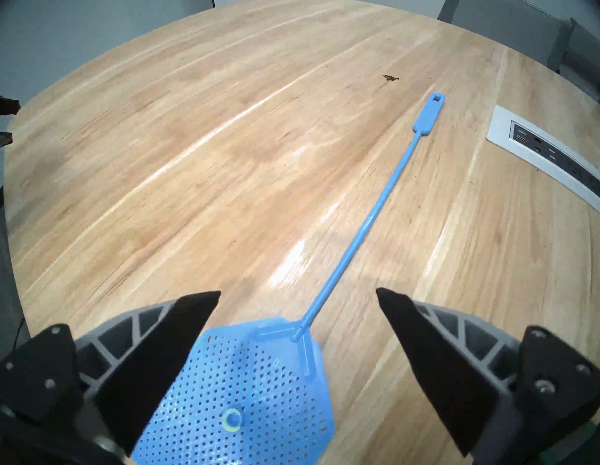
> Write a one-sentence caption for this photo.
A blue fly swatter lies on a wooden table between the dark fingers of a gripper.
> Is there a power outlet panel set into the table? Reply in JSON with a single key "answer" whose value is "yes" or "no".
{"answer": "yes"}
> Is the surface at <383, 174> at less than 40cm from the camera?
yes
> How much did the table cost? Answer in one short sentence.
The photo doesn't show what the table cost, so I can't tell.
